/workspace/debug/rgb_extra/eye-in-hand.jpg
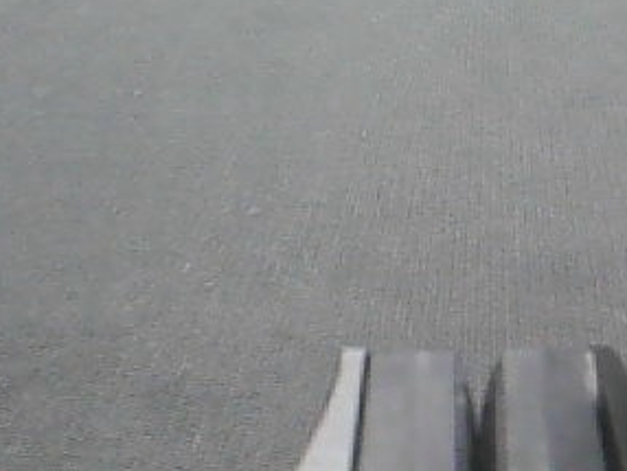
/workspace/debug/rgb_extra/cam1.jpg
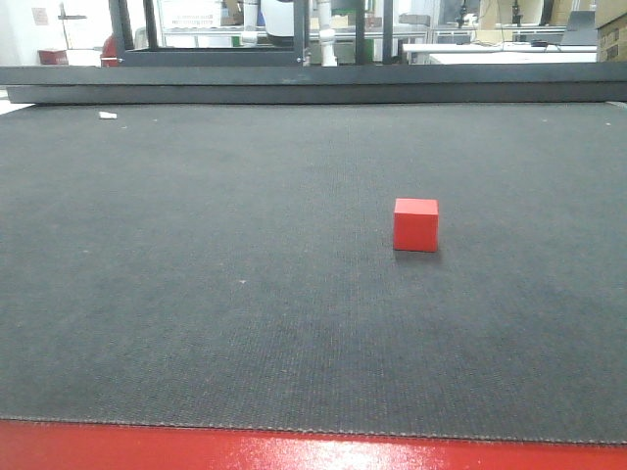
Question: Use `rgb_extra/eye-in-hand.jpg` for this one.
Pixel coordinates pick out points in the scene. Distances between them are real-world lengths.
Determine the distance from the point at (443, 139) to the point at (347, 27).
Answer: Looks like 17.7 centimeters.

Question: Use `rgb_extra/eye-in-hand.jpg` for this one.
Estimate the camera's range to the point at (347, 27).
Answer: About 67.1 centimeters from the camera.

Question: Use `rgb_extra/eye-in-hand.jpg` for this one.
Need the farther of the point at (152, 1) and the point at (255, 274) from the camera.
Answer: That would be the point at (152, 1).

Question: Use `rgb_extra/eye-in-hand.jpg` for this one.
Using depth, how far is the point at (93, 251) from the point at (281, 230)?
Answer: Close to 7.3 centimeters.

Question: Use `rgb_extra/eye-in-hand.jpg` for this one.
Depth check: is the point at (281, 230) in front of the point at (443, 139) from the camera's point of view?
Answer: yes

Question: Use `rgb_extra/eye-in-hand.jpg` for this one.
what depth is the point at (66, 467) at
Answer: Depth: 33.4 centimeters.

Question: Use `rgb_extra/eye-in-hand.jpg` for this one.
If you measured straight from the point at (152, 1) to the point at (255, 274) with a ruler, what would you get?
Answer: 36.9 centimeters

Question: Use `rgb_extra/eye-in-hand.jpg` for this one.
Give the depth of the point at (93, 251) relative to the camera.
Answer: Roughly 44.6 centimeters.

